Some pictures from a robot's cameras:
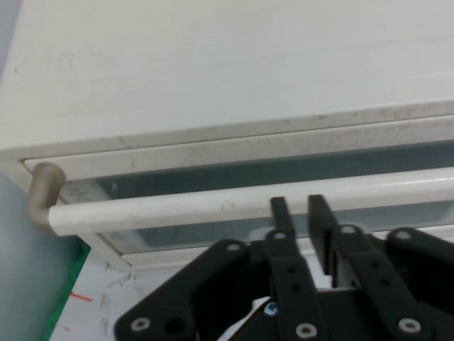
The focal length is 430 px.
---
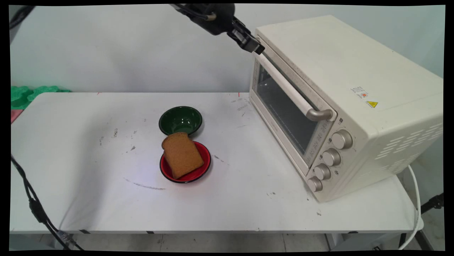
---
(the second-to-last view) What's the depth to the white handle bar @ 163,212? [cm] 28.1 centimetres
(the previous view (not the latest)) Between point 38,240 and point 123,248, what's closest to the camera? point 123,248
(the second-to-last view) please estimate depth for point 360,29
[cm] 30.3 centimetres
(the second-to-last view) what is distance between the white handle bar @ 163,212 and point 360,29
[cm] 18.6 centimetres
